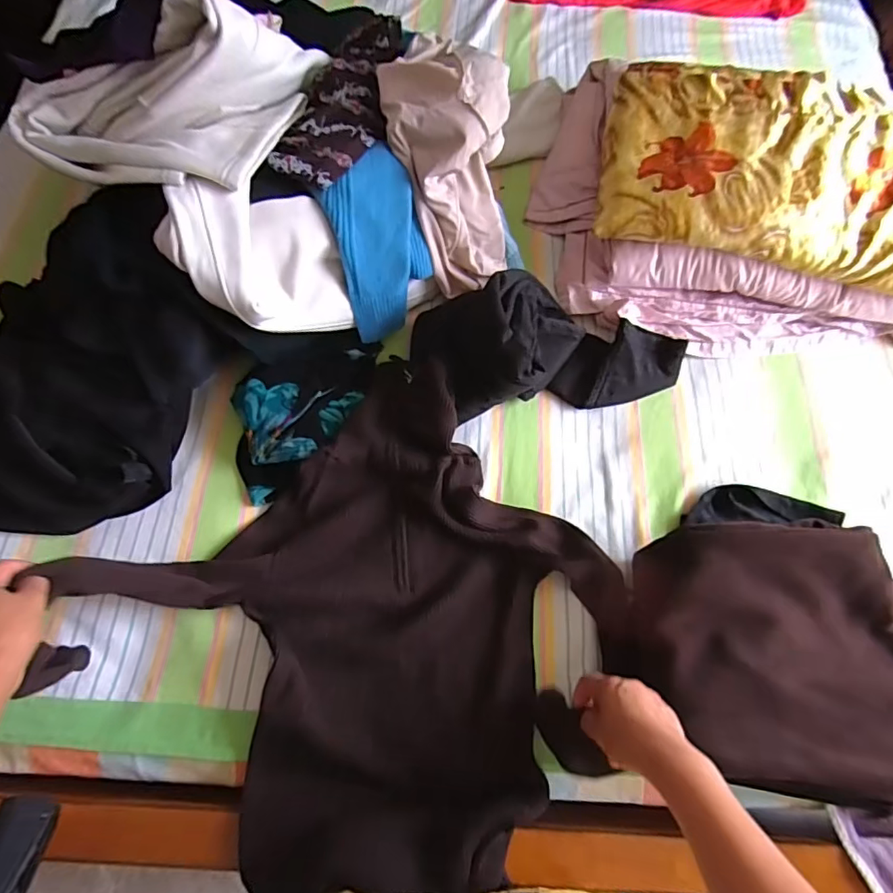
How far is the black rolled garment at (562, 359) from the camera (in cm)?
74.8
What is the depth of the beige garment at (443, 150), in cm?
74.2
